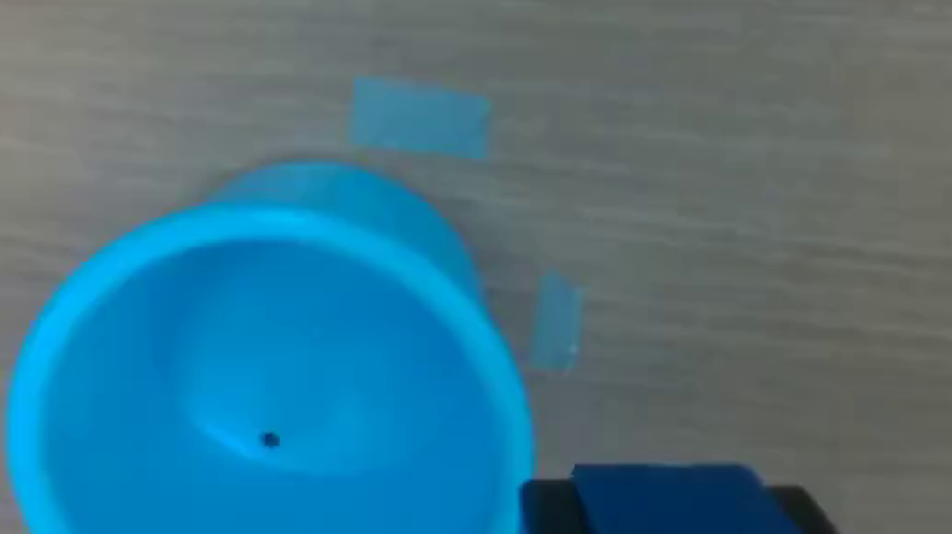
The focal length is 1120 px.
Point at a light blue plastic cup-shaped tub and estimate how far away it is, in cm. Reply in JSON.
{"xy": [267, 406], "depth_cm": 28.6}
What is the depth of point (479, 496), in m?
0.229
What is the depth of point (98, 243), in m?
0.284
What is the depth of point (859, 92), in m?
0.268
